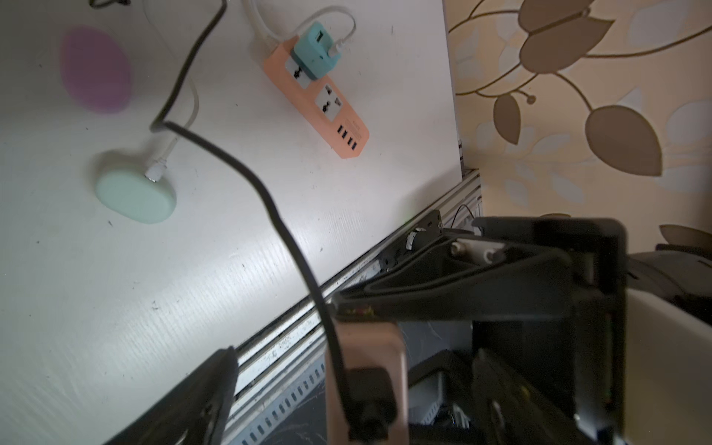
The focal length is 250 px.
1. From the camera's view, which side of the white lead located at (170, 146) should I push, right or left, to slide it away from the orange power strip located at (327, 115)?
right
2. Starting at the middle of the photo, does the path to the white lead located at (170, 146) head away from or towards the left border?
towards
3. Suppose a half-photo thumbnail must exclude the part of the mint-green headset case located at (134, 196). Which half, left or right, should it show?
right
